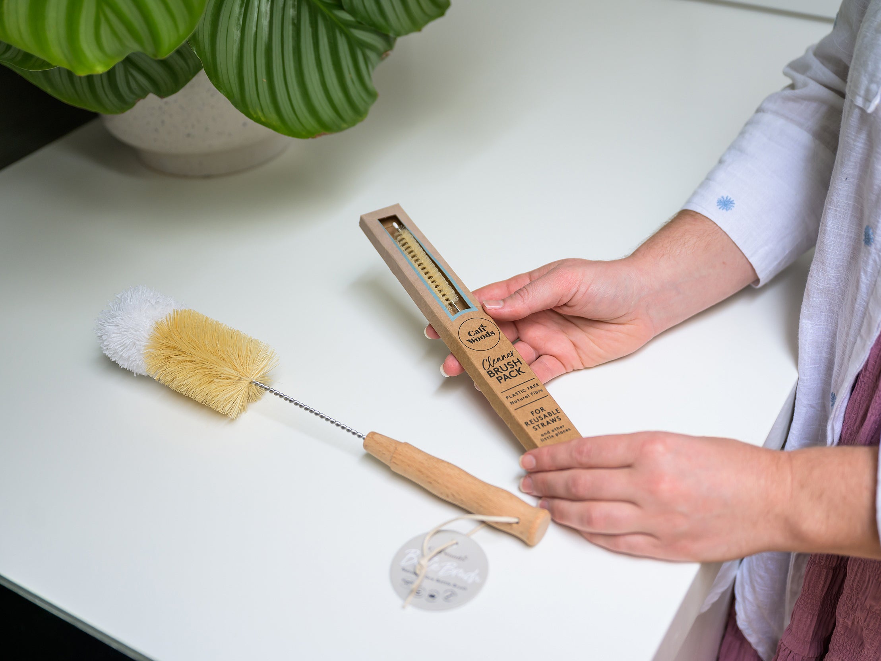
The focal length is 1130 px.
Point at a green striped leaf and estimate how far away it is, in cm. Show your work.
Position in the image: (119, 82)
Edges: (10, 68), (199, 70)
Size in pixels = sqrt((199 - 10)^2 + (70 - 68)^2) = 189 px
Physical size: about 14.6 cm
Depth = focal length * physical size / size in pixels = 1130 * 14.6 / 189 = 87.3 cm
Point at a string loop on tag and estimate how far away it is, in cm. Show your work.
Position in the image: (444, 546)
Edges: (401, 606), (508, 516)
Size in pixels = sqrt((508 - 401)^2 + (606 - 516)^2) = 140 px
Physical size: about 8.4 cm
Depth = focal length * physical size / size in pixels = 1130 * 8.4 / 140 = 67.8 cm
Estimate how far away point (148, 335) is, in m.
0.795
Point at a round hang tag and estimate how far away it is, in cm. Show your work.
Position in the image: (441, 571)
Edges: (390, 579), (486, 564)
Size in pixels = sqrt((486 - 390)^2 + (579 - 564)^2) = 97 px
Physical size: about 5.9 cm
Depth = focal length * physical size / size in pixels = 1130 * 5.9 / 97 = 68.7 cm
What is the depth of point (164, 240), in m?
0.950
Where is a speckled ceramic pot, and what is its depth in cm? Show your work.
Position in the image: (195, 133)
Edges: (103, 119), (286, 145)
Size in pixels = sqrt((286 - 103)^2 + (145 - 119)^2) = 185 px
Physical size: about 15.9 cm
Depth = focal length * physical size / size in pixels = 1130 * 15.9 / 185 = 97.1 cm
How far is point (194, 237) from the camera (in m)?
0.950
